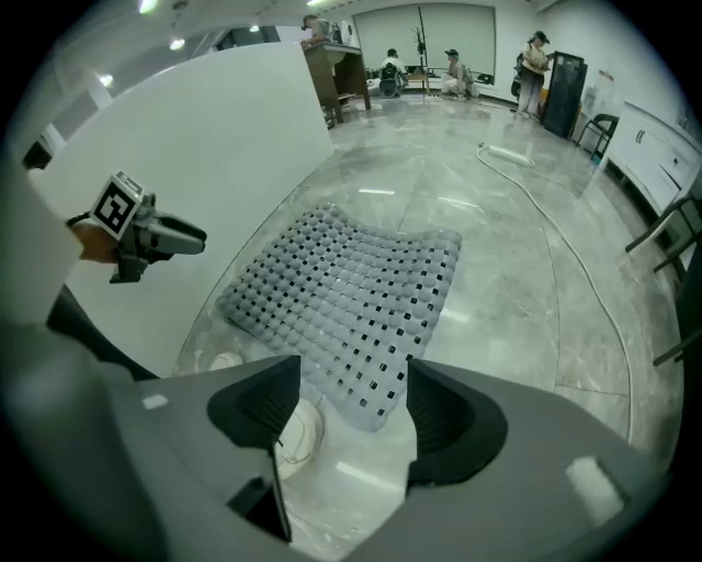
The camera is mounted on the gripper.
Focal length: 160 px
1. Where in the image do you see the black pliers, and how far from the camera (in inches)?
No black pliers in view
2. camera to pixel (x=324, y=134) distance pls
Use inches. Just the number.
25.2
